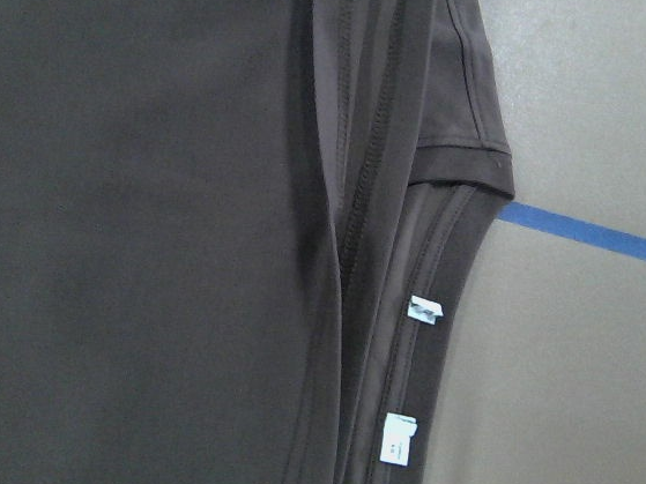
depth of point (356, 329) (meters):
0.225
point (221, 456) camera range (meters):
0.215
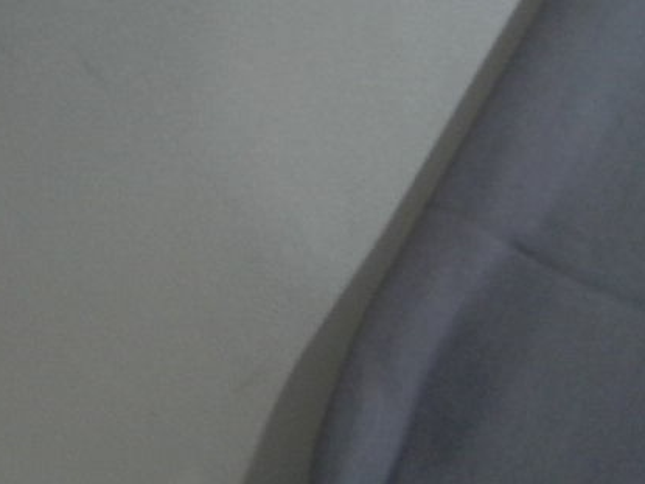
depth of point (617, 203) (meters):
0.188
point (538, 109) camera range (meters):
0.182
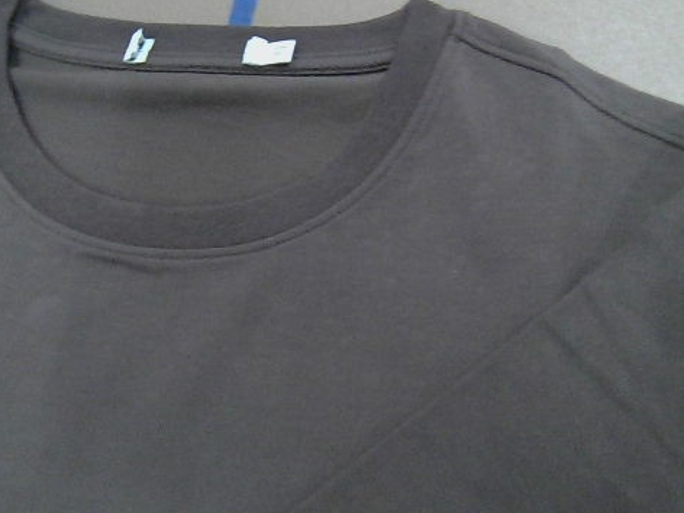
depth of point (536, 432) (meters):
0.203
point (64, 267) camera range (meters):
0.234
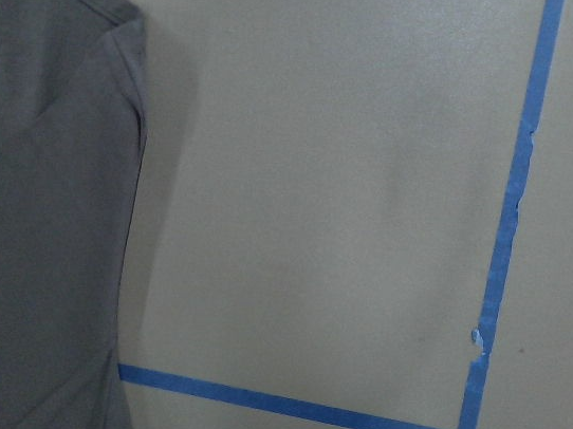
depth of point (17, 212) (meters):
0.282
point (542, 333) camera range (meters):
0.263
